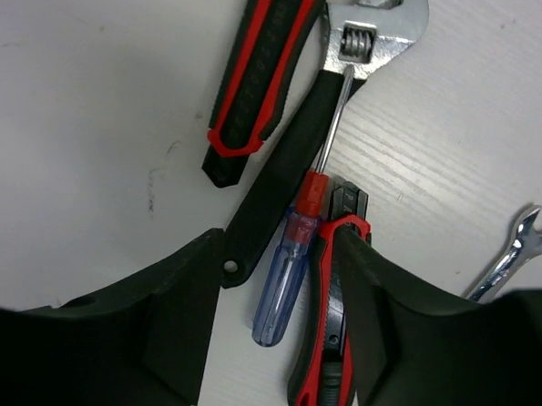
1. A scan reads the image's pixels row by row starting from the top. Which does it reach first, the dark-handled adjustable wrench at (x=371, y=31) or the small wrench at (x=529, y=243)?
the dark-handled adjustable wrench
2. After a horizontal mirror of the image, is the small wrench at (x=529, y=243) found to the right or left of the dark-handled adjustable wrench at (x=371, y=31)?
left
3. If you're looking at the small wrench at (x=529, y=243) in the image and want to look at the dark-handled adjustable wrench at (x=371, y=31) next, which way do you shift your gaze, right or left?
left
